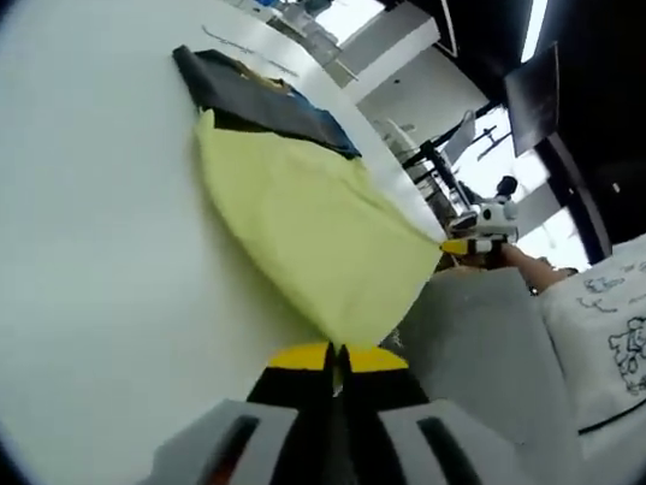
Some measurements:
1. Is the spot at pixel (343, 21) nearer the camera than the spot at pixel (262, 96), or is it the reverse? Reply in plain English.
The closer one is the spot at pixel (262, 96).
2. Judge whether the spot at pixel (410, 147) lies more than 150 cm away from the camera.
Yes.
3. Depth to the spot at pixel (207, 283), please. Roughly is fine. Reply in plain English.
Estimated at 14 cm.
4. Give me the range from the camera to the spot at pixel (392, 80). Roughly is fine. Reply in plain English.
Looks like 450 cm.
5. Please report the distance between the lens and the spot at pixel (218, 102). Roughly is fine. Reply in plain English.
Estimated at 22 cm.
